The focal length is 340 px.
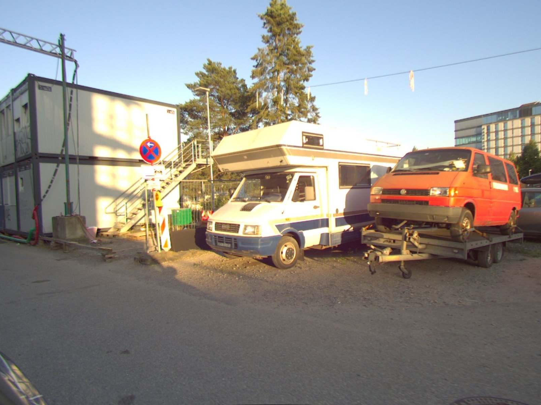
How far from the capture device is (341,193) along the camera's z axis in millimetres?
7786

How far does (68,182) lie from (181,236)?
672cm

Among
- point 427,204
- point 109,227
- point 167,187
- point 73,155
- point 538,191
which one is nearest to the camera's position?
point 427,204

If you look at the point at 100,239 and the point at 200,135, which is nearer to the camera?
the point at 100,239

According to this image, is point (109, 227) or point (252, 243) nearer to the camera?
point (252, 243)

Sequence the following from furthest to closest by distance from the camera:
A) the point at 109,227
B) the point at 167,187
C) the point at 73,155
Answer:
the point at 167,187, the point at 109,227, the point at 73,155

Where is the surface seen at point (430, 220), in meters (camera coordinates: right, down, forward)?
(2.89, 0.32, 6.01)

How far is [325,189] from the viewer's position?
300 inches

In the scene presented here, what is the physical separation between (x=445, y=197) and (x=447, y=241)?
77 centimetres

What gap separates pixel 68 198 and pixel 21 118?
3.36 m

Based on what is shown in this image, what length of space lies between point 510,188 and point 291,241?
206 inches

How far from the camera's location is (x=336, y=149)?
767 centimetres

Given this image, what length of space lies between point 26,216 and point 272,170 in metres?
10.7

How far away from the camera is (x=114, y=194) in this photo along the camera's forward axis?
14.0 metres

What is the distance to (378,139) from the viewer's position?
30.1 ft

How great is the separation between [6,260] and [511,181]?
43.7 ft

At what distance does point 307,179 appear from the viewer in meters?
7.97

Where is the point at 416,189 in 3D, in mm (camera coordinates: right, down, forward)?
(2694, -229, 6167)

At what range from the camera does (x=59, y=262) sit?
8940mm

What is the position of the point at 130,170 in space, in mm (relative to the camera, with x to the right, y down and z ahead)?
(-6021, -1350, 14567)

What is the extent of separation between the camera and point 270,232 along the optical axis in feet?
21.3

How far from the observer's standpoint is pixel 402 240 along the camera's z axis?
21.5 ft

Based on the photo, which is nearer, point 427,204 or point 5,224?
point 427,204
